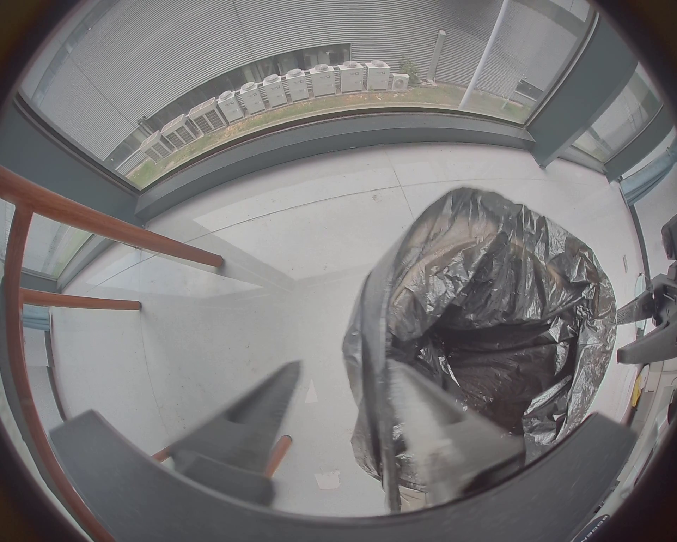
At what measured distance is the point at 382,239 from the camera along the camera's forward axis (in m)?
0.378

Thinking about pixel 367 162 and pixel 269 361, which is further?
pixel 367 162

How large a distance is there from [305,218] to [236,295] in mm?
227

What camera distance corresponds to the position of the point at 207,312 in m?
0.365

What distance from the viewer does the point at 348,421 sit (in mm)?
311

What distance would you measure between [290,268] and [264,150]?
0.294 metres

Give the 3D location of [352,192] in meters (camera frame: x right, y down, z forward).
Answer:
(0.036, -0.183, 0.402)

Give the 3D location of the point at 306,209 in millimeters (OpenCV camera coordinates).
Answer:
(-69, -139, 398)

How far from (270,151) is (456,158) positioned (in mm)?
501

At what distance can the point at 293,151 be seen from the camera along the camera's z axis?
39.6 cm

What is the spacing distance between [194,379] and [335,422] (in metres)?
0.348

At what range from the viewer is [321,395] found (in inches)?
12.78

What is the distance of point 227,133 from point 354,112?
0.334m

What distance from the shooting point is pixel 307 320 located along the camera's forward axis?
35.4 centimetres

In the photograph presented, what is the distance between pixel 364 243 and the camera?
37.8 cm

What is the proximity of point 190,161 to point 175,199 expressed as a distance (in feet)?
0.378

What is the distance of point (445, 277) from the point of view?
0.340 feet

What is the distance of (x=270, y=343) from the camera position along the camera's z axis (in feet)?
1.143

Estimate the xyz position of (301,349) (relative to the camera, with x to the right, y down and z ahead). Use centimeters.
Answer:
(-7.0, 15.5, 34.4)
